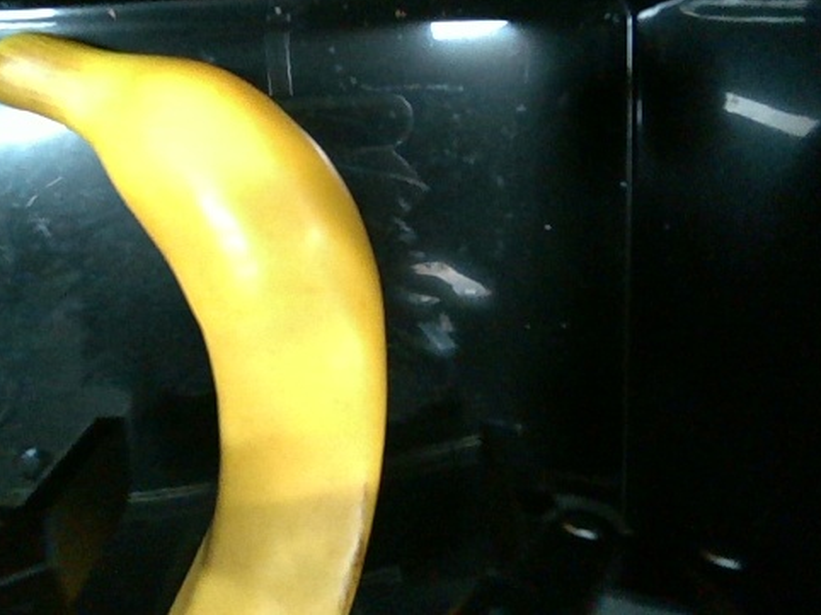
Going by the picture from the wrist, should the gripper shift up or shift down to point at the banana at (246, 206)?
Nudge it up.
lateral delta fingertips to the banana at (246, 206)
Probably 0.7cm left.
distance camera the banana at (246, 206)
That's 11.9cm.
